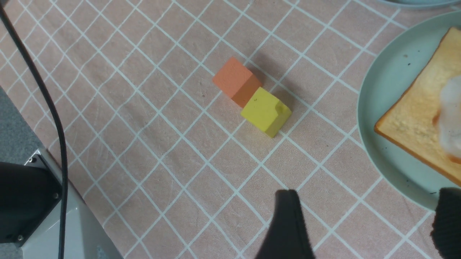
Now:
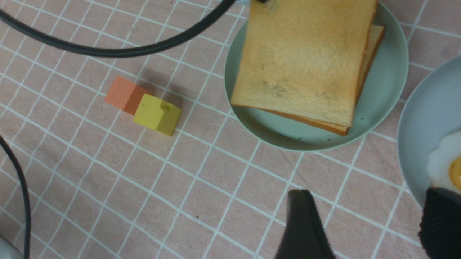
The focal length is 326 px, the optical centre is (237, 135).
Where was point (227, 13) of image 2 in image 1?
[373, 11]
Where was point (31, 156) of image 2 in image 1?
[116, 112]
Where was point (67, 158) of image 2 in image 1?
[154, 125]
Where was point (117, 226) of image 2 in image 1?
[193, 216]
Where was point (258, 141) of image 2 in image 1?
[379, 178]
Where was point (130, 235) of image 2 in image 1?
[205, 230]
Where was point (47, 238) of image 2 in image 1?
[116, 202]
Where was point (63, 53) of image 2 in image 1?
[169, 6]
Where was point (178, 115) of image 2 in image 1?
[286, 117]
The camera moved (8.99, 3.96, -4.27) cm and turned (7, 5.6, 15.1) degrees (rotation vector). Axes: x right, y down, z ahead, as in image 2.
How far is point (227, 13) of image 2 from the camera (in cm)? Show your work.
In image 1: (373, 11)
Lens distortion: small
Corrected for the turn = (373, 11) rotated by (-7, -5.6, -15.1) degrees = (304, 33)
Disparity in x = 304 - 227 = 77 px
Pixels from centre = 304 - 237 = 67 px
Depth = (focal length × move right - pixels from centre × move ahead) / disparity = (326 × 8.99 - 67 × (-4.27)) / 77 = (2930.74 - (-286.09)) / 77 = 3216.83 / 77 = 41.8 cm
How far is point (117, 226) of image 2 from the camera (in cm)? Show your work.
In image 1: (193, 216)
Lens distortion: small
Corrected for the turn = (193, 216) rotated by (-7, -5.6, -15.1) degrees = (187, 275)
Disparity in x = 187 - 117 = 70 px
Pixels from centre = 187 - 237 = -50 px
Depth = (focal length × move right - pixels from centre × move ahead) / disparity = (326 × 8.99 - (-50) × (-4.27)) / 70 = (2930.74 - 213.5) / 70 = 2717.24 / 70 = 38.8 cm
